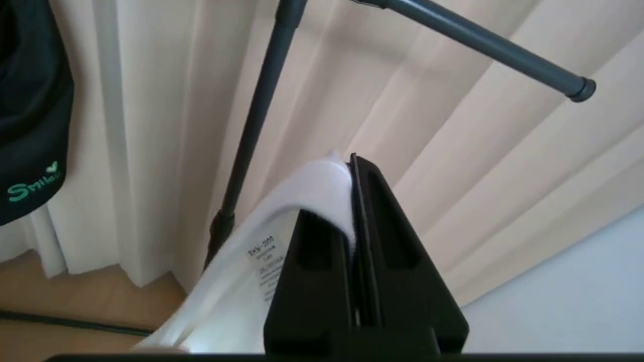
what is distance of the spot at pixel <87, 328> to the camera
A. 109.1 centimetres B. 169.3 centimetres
A
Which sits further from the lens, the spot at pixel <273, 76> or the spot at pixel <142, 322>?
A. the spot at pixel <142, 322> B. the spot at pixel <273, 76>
A
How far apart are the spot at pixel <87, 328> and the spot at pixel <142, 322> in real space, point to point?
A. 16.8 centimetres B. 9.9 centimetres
A
